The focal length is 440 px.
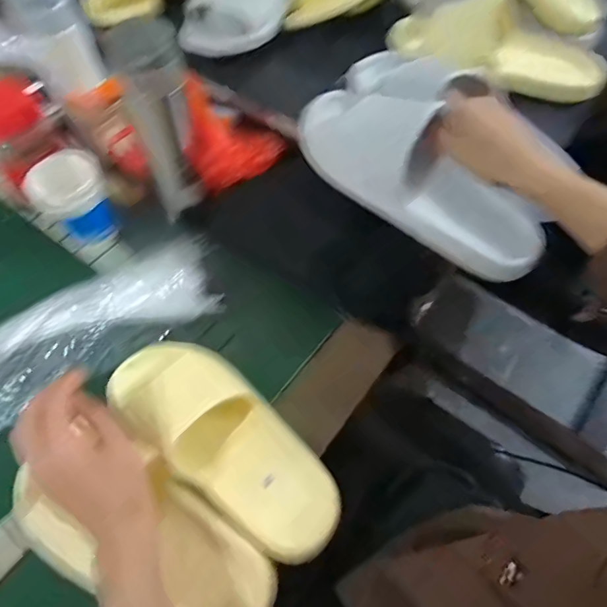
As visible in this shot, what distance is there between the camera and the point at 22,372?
1.492ft

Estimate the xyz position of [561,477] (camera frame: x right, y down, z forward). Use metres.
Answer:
(0.630, 0.424, 1.074)

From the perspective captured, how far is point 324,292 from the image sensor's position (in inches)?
20.16

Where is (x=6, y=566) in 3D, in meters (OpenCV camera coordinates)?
(-0.259, 0.229, 0.383)

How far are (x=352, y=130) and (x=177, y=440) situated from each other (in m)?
0.353

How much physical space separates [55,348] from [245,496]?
0.259 metres

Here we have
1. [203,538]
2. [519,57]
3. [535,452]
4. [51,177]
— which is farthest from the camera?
[535,452]

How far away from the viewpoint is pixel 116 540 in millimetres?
317

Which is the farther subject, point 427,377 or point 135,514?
point 427,377

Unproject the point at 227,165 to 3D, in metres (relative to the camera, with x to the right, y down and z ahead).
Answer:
(-0.089, -0.162, 0.518)

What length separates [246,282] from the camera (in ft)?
1.740

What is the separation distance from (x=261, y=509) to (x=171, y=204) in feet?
1.195

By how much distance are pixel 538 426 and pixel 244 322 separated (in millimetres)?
939

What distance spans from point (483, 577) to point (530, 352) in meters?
1.190

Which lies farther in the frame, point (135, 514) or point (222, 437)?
point (222, 437)

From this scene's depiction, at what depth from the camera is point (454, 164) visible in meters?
0.442

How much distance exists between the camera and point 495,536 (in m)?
0.331

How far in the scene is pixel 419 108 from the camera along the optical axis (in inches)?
17.31

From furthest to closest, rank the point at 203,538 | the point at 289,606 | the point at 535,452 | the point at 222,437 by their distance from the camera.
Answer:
the point at 535,452 → the point at 289,606 → the point at 222,437 → the point at 203,538

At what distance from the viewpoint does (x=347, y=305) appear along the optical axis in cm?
50.1

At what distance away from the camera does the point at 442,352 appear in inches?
46.71

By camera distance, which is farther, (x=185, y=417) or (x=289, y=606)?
(x=289, y=606)

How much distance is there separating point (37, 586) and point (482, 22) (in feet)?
2.758
